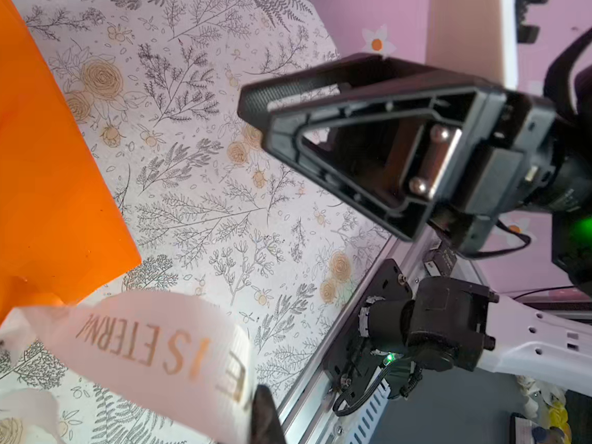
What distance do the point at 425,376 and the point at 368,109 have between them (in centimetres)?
50.3

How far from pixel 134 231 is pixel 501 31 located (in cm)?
29.8

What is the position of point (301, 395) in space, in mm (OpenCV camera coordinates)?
(3, 183, 406)

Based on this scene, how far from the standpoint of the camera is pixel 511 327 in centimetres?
36.1

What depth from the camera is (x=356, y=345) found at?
462 mm

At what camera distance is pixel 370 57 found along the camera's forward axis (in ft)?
0.548

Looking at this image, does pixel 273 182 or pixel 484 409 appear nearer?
pixel 273 182

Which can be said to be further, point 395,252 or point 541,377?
point 395,252

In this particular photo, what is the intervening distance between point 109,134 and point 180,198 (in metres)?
0.089

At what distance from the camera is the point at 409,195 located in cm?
14.4

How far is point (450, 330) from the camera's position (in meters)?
0.371

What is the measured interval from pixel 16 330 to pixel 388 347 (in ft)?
1.244

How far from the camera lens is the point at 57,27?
11.47 inches

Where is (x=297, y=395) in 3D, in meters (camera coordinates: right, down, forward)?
(-0.002, 0.181, 0.402)

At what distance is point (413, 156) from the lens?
0.479 feet

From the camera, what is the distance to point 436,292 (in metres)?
0.398

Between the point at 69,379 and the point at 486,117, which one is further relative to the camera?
the point at 69,379
